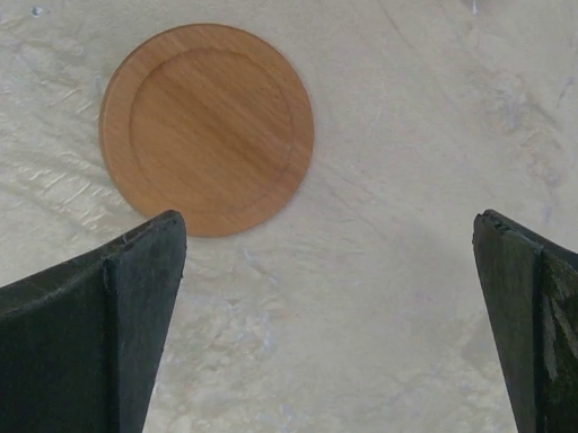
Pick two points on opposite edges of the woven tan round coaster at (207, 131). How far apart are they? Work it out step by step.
Real span ≈ 8.9 cm
Edge pixels: (109, 86), (306, 171)
Span in the image = sqrt((306 - 109)^2 + (171 - 86)^2) = 215 px
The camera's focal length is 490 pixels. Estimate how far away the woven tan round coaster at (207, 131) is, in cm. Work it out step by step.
Distance = focal length * real span / span in the image = 490 * 8.9 / 215 = 20.3 cm
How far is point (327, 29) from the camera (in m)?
0.235
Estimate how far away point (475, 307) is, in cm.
28.8
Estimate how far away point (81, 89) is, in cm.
18.8
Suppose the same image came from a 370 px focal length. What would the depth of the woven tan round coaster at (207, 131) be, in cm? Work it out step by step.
Distance = focal length * real span / span in the image = 370 * 8.9 / 215 = 15.3 cm
